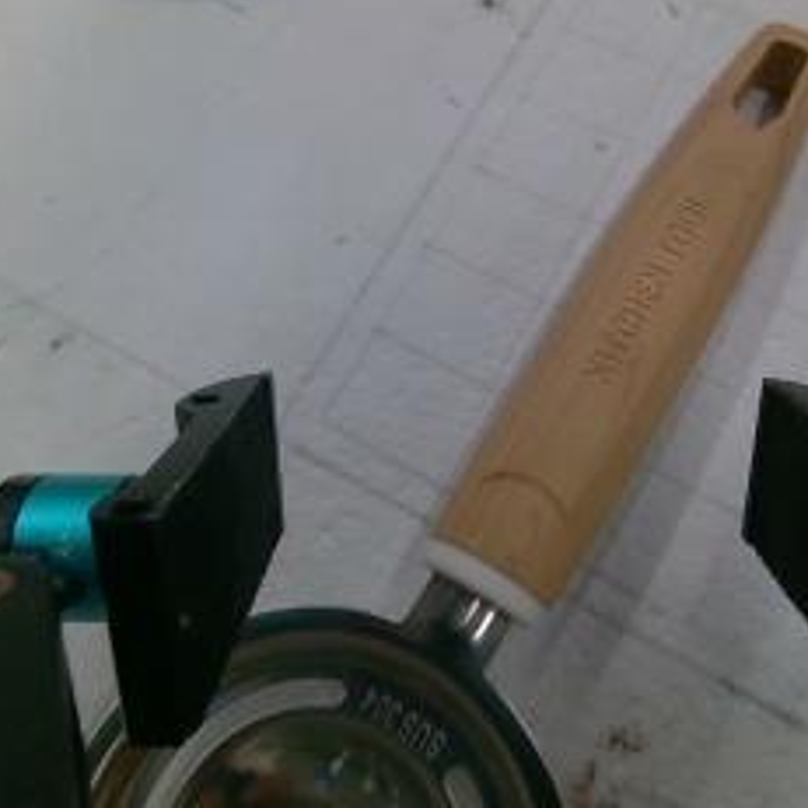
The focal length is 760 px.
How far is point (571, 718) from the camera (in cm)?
11.8
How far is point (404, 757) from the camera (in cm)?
10.6
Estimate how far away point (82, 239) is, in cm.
15.1
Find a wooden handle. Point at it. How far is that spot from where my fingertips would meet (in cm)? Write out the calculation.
Where the fingertips would meet: pixel (505, 438), depth ≈ 11.4 cm
Wooden handle: pixel (578, 421), depth ≈ 11.4 cm
Ahead = object depth - fingertip depth = 11.4 - 11.4 = 0.0 cm
Right of the fingertips ≈ 1.1 cm
Down from the fingertips ≈ -0.3 cm
Straight-line distance = sqrt(ahead^2 + right^2 + down^2) = sqrt(0.0^2 + 1.1^2 + (-0.3)^2) = 1.1 cm
